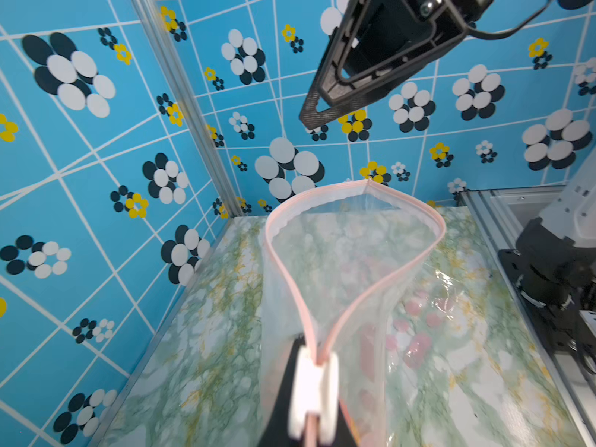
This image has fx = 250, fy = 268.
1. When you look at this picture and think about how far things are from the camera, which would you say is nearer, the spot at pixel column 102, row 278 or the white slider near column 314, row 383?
the white slider near column 314, row 383
